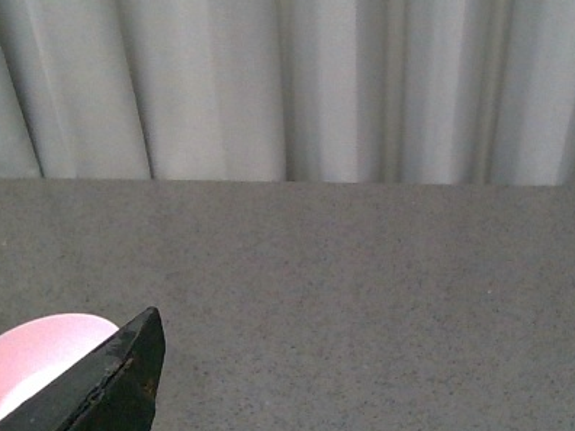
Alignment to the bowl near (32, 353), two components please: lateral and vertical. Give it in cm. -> That's 25.0 centimetres left and 26.3 centimetres down.
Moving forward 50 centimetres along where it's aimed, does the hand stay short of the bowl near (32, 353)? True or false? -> False.
